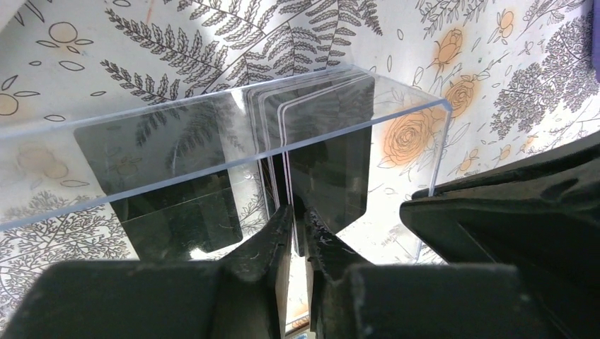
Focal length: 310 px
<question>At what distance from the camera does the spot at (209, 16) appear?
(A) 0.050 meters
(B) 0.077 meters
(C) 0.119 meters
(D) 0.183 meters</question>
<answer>(C) 0.119 meters</answer>
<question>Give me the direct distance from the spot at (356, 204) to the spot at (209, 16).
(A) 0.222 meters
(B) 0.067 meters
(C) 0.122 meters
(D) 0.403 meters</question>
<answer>(C) 0.122 meters</answer>
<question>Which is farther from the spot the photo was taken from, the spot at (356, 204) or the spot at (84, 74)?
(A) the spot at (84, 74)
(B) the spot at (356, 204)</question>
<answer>(B) the spot at (356, 204)</answer>
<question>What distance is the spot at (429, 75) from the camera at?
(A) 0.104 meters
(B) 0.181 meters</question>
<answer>(B) 0.181 meters</answer>
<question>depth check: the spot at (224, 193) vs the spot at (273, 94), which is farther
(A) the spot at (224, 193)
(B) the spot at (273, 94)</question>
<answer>(A) the spot at (224, 193)</answer>
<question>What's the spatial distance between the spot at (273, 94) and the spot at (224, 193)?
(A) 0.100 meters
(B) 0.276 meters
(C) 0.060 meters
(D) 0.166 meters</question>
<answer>(C) 0.060 meters</answer>
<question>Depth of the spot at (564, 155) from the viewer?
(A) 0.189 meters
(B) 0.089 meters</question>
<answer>(B) 0.089 meters</answer>
